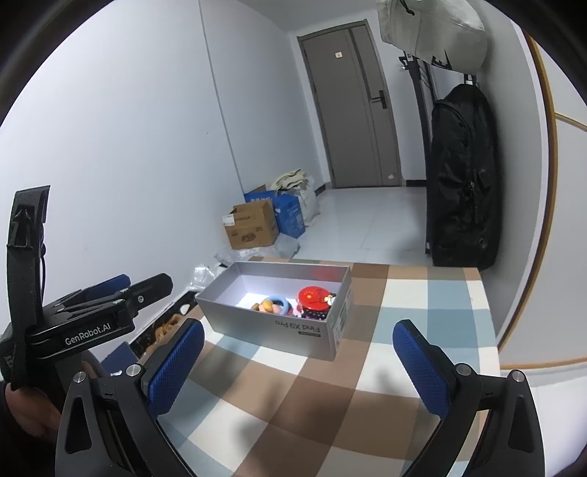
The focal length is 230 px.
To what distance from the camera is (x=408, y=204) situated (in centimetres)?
174.1

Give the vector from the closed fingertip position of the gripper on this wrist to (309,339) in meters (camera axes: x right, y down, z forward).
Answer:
(0.009, 0.048, 0.086)

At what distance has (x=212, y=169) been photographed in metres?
1.196

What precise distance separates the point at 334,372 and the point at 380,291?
0.142m

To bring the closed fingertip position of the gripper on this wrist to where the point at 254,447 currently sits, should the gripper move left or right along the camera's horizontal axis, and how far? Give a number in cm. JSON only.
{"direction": "left", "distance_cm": 4.1}

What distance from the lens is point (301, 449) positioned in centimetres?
13.8

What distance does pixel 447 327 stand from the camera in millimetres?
212

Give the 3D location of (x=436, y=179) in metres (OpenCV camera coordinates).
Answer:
(0.298, -0.164, 0.410)

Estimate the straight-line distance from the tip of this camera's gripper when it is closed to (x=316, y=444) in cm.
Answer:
12.4

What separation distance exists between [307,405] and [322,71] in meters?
2.790

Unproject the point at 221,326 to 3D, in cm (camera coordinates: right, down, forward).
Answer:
(-10.3, 9.5, 27.8)

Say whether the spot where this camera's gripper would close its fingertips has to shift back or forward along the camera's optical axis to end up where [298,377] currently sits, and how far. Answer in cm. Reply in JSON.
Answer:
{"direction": "forward", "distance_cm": 8.2}

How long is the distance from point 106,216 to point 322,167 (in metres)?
2.300

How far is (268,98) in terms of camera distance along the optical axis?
1570 millimetres

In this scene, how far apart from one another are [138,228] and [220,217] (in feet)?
1.734

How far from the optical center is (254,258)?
1.569 ft

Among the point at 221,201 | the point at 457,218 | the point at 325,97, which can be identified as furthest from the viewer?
the point at 325,97

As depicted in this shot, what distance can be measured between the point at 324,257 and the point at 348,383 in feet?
3.564

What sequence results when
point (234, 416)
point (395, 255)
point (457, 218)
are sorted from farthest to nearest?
point (395, 255) > point (457, 218) > point (234, 416)

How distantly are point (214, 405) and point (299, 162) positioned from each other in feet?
7.140

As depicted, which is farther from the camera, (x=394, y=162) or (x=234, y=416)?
(x=394, y=162)

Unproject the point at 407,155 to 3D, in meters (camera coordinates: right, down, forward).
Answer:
(1.139, -1.056, 2.030)

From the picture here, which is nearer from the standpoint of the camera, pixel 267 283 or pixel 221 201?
pixel 267 283

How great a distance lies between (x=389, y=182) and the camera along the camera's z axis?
228.3cm

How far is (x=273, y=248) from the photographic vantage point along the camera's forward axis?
1.231 m

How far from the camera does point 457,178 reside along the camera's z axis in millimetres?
344

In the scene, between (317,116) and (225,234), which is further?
(317,116)
